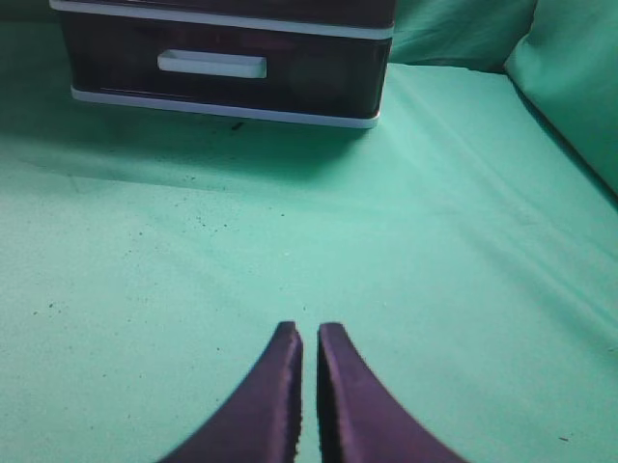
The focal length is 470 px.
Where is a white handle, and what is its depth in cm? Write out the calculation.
Location: (172, 60)
Endpoints: (158, 59), (265, 68)
Apparent size = √((265 - 158)² + (68 - 59)²) = 107 px
Physical size ≈ 10.1 cm
Distance = focal length · physical size / apparent size = 470 · 10.1 / 107 = 44.4 cm
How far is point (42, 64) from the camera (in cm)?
59.5
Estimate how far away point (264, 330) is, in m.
0.290
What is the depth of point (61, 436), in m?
0.235
